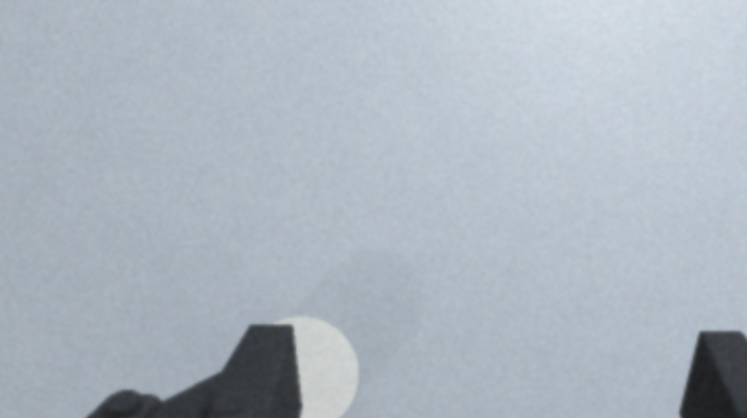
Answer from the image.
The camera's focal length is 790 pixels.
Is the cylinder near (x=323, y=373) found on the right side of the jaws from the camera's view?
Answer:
No.
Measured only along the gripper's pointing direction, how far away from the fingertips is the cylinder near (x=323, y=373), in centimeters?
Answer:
13.0 centimeters.
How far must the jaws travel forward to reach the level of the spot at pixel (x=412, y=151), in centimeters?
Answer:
23.0 centimeters.
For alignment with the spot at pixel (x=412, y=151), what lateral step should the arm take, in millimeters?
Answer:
Left by 23 millimeters.
